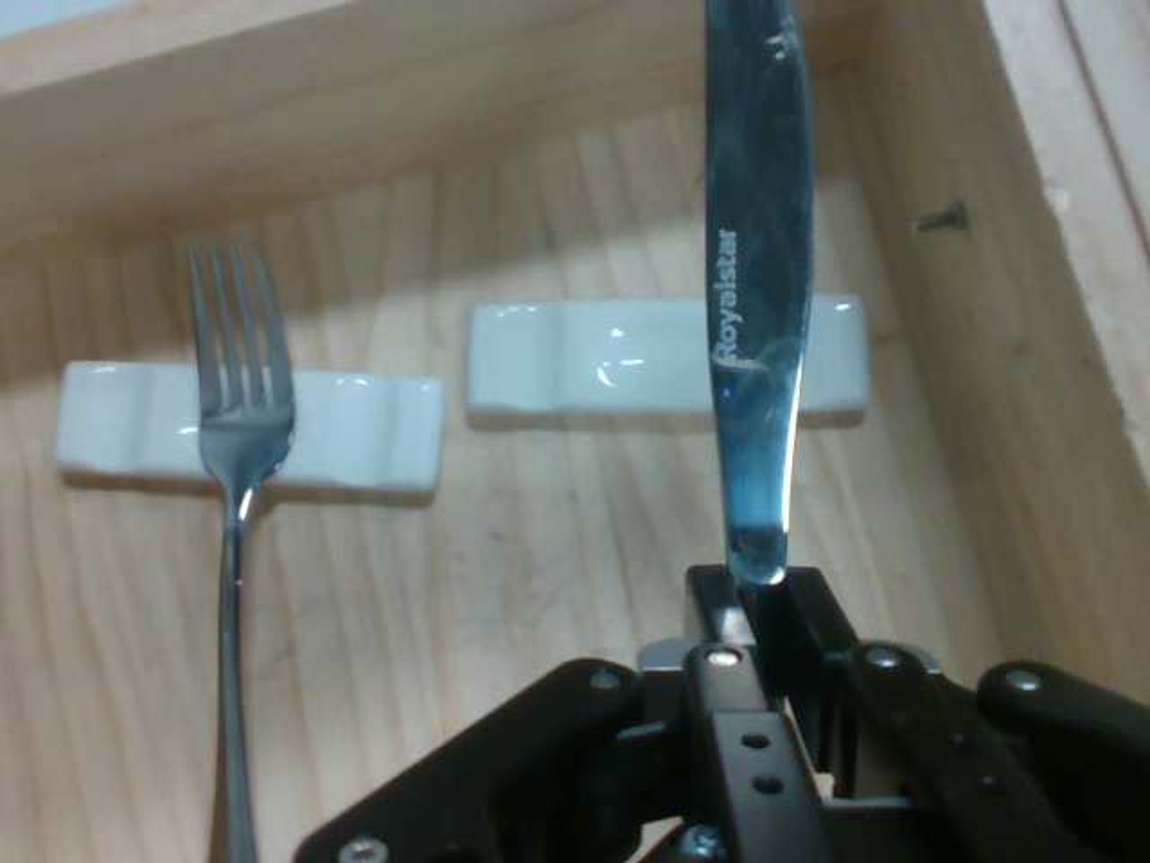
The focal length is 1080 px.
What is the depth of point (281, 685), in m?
0.31
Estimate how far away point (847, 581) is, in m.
0.30
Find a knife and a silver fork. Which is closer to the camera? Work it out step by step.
Knife: pixel (755, 324), depth ≈ 17.2 cm
Silver fork: pixel (236, 396), depth ≈ 31.7 cm
Comparison: 17.2 < 31.7
Closer to the camera: knife
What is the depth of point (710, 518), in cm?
31.0
